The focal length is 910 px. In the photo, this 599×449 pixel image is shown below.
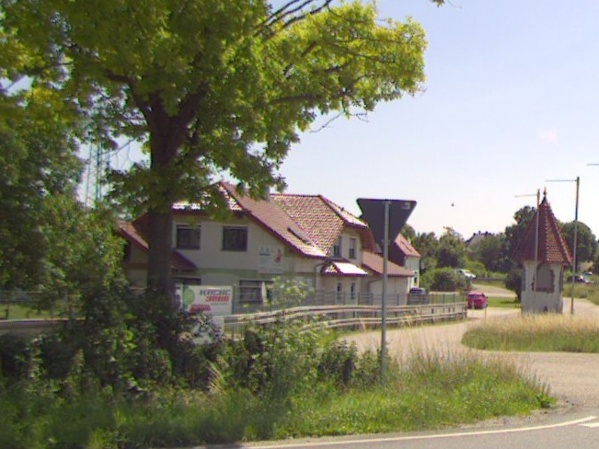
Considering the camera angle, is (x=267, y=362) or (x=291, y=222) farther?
(x=291, y=222)

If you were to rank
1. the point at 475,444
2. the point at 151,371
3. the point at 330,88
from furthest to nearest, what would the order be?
the point at 330,88, the point at 151,371, the point at 475,444

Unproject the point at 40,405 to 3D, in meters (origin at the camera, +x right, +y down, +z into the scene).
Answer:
(-2.47, 1.72, 9.50)

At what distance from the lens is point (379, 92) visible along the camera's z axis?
17.7m

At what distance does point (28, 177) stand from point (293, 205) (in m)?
19.5

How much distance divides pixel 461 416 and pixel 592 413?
5.07ft

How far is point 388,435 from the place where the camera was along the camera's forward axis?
8.86 metres

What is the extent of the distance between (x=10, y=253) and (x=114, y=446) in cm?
3220

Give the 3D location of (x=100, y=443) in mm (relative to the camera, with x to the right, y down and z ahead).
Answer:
(-1736, 1908, 8619)

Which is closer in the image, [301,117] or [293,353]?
[293,353]

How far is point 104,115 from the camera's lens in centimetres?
1767

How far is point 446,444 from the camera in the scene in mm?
8361

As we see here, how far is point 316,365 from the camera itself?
13.4 m

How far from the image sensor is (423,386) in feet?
36.7

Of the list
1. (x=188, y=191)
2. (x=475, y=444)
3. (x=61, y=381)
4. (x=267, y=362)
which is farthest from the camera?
(x=188, y=191)

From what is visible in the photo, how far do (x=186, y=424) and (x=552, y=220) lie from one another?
121 ft

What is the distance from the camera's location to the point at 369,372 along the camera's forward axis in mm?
13116

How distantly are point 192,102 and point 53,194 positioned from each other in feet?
92.9

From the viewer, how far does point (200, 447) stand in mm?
8367

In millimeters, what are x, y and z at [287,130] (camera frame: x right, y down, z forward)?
(-145, -1639, 17161)

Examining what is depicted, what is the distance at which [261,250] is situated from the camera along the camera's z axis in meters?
51.7

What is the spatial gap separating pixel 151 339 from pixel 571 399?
18.7 feet

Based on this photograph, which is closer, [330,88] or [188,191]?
[188,191]
